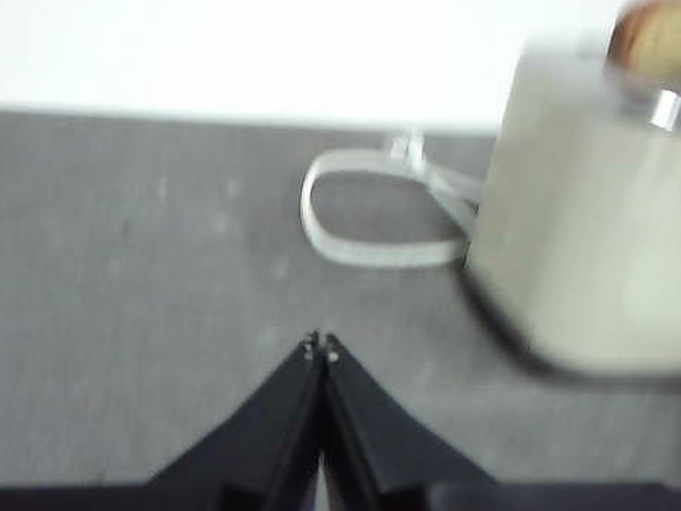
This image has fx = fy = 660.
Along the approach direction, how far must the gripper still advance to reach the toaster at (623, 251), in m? Roughly 0.227 m ahead of the tips.
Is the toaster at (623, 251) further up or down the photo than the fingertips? The toaster at (623, 251) is further up in the photo.
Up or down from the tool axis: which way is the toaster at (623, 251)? The gripper should go down.
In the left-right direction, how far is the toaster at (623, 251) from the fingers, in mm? 168 mm right or so.
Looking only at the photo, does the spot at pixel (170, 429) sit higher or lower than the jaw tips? The spot at pixel (170, 429) is lower in the photo.
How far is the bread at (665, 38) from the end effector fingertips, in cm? approx 39.6 cm
